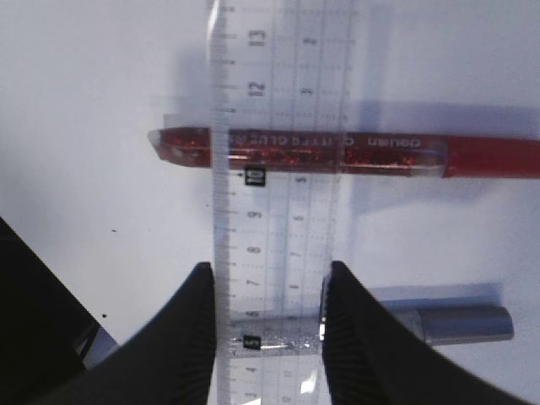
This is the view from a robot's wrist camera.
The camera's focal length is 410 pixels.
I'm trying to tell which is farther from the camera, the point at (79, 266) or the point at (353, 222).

That would be the point at (79, 266).

